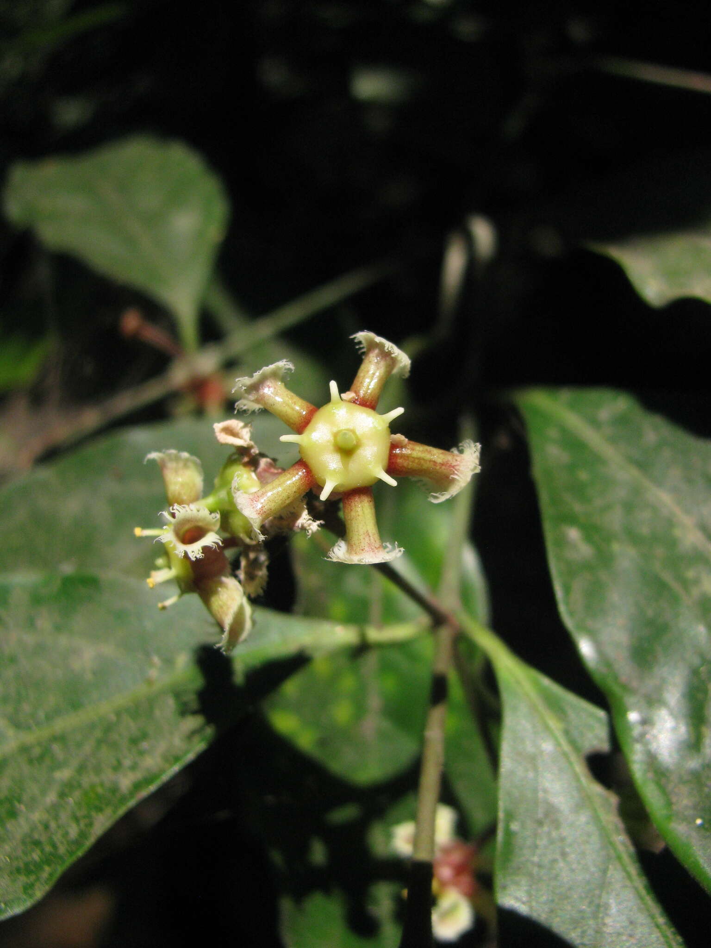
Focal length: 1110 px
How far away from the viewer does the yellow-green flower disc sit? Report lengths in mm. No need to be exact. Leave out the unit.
79
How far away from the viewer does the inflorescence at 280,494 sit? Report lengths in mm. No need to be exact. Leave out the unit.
78
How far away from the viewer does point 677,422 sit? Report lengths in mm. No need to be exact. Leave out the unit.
109
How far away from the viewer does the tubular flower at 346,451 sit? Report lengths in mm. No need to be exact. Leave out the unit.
79
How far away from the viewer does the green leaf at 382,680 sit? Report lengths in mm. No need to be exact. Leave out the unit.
119
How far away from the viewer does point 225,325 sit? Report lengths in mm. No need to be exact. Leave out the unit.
165
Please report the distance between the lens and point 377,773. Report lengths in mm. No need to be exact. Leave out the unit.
113
